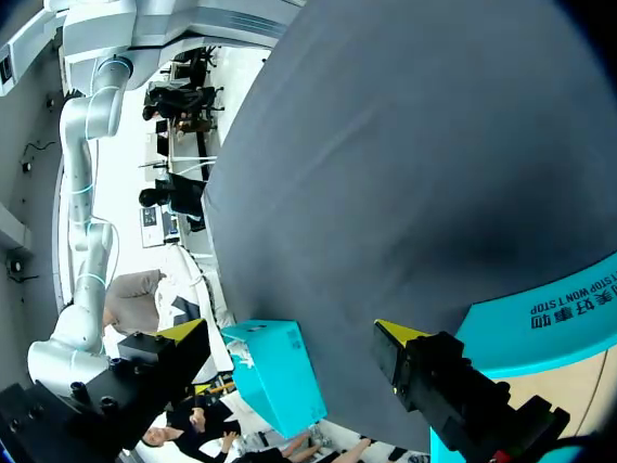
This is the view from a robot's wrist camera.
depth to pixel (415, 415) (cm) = 27.4
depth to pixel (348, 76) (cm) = 31.1
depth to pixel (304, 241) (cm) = 47.0
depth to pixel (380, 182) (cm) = 31.1
